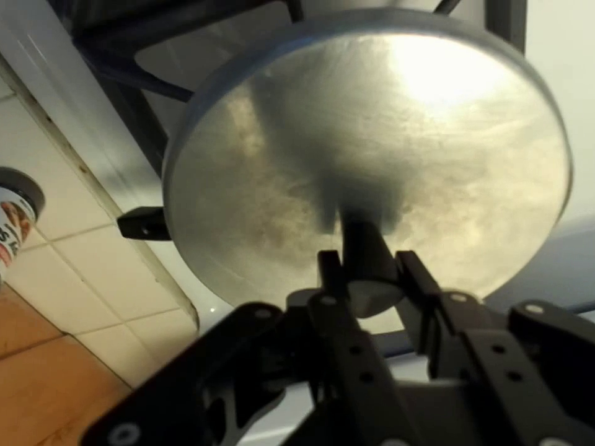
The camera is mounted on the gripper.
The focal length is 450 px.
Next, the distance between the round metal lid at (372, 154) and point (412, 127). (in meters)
0.015m

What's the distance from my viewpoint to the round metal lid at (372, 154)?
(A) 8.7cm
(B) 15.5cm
(B)

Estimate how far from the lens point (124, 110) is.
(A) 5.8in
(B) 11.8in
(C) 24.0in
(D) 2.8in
(B)

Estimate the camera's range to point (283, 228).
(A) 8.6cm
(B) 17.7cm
(B)

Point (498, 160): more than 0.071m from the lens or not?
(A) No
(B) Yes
(B)

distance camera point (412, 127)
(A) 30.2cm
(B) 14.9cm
(B)

